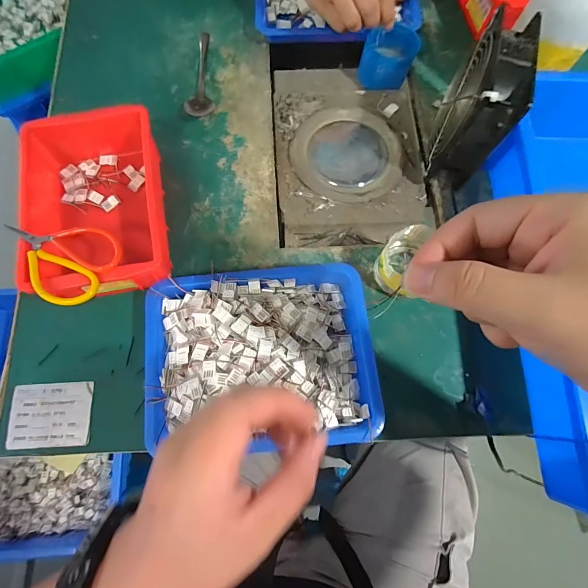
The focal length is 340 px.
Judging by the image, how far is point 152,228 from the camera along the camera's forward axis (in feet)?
1.02

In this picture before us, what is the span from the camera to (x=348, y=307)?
35.6 cm

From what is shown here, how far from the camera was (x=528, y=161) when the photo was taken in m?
0.46

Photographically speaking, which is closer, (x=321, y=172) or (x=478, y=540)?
(x=321, y=172)

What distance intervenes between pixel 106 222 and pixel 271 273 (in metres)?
0.20

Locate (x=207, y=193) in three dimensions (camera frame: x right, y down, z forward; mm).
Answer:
(-103, -117, 399)

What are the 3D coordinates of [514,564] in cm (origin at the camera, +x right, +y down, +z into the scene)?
(44.2, 54.5, 67.9)

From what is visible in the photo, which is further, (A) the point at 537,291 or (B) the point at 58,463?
(B) the point at 58,463

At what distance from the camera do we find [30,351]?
0.32 metres

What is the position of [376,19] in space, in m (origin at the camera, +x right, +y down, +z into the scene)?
(0.089, -0.301, 0.397)

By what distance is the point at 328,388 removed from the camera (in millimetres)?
319

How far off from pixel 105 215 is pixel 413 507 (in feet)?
1.78

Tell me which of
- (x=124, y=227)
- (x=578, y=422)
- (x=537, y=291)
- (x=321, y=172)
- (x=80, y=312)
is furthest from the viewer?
(x=321, y=172)

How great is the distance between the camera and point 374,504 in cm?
48.7

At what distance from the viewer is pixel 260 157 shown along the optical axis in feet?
1.38

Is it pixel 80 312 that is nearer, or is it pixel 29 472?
pixel 80 312

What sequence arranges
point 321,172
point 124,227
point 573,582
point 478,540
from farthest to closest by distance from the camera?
point 478,540 > point 573,582 > point 321,172 > point 124,227

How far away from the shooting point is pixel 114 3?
0.47 m

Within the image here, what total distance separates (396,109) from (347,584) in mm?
581

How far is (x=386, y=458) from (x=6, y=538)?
58.9 cm

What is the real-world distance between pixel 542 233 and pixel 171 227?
0.34 m

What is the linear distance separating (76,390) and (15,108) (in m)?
0.51

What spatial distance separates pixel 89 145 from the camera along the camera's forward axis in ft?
1.25
